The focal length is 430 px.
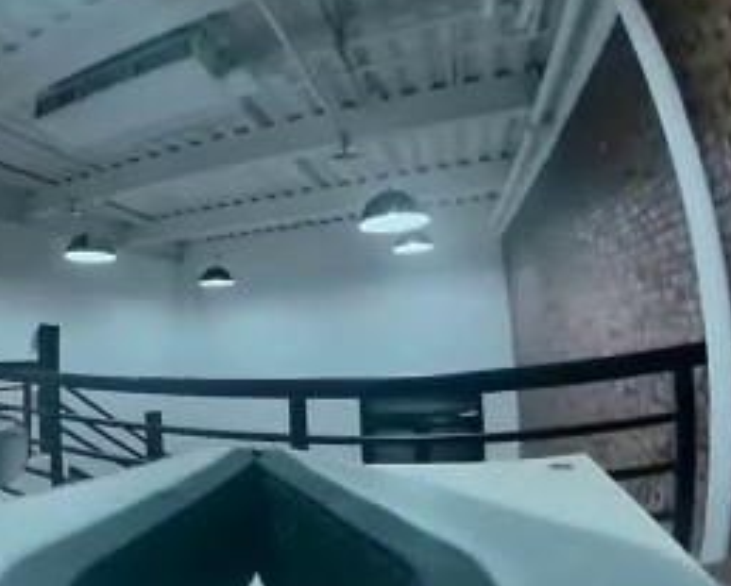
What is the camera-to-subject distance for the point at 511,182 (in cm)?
452.9

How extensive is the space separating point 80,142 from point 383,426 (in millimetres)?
6348

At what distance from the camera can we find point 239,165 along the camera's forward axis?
3560 mm

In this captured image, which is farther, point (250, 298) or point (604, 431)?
point (250, 298)

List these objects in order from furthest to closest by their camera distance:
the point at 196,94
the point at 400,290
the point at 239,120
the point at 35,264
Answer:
1. the point at 400,290
2. the point at 35,264
3. the point at 239,120
4. the point at 196,94

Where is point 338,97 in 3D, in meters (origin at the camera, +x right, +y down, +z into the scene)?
(-0.174, -1.608, 3.326)

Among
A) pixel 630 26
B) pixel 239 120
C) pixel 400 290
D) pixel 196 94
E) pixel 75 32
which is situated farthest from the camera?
pixel 400 290

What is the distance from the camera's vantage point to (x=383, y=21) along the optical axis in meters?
2.28

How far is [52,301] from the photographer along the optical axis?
4416 millimetres

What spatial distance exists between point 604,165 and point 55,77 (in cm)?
326.3

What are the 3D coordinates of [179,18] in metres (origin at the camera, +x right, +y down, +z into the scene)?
(-0.854, -1.344, 1.684)

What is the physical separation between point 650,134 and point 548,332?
2.90 metres

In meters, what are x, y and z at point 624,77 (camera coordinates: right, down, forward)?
(1.292, -0.971, 1.844)

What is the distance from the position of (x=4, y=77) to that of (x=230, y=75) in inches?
59.65

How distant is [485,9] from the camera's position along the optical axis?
1895mm

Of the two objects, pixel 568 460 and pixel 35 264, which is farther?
pixel 35 264

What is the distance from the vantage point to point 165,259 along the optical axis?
6.24 m

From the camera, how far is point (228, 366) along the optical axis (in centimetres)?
660.6

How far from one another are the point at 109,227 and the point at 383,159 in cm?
382.2

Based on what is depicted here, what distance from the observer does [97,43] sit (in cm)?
169.8

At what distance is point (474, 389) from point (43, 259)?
5.18 m

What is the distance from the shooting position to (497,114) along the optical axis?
3.28 meters

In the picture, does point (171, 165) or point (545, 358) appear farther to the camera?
point (545, 358)
